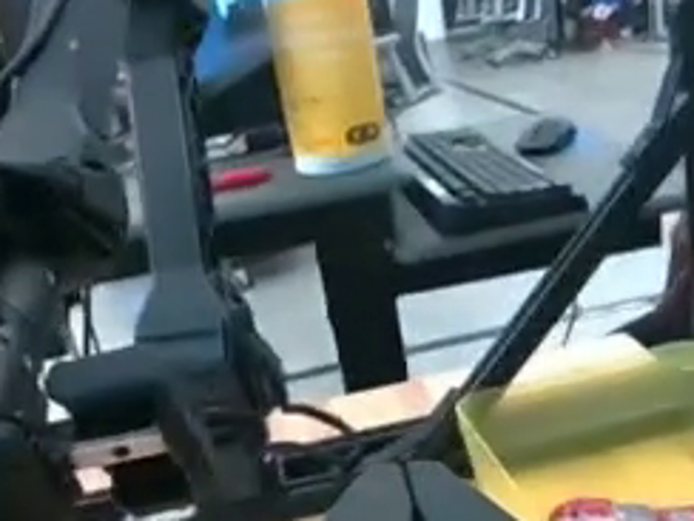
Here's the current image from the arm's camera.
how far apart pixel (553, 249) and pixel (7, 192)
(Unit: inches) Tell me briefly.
From pixel (553, 249) to pixel (7, 192) it is 28.4 inches.

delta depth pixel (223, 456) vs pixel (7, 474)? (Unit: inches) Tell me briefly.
The extra depth of pixel (223, 456) over pixel (7, 474) is 14.0 inches.

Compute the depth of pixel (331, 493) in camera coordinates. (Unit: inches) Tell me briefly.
From the viewpoint of this photo, pixel (331, 493) is 25.3 inches away.

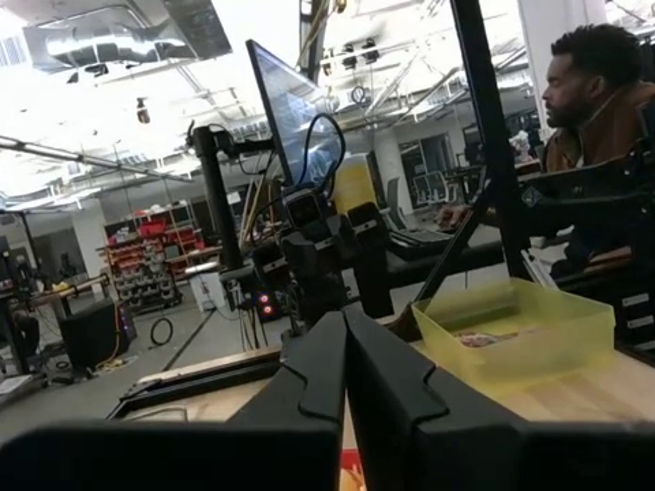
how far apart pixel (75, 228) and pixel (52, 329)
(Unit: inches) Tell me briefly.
From pixel (75, 228) to pixel (52, 329) it is 45.8 inches.

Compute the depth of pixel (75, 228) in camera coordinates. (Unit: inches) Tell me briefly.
From the viewpoint of this photo, pixel (75, 228) is 194.9 inches away.

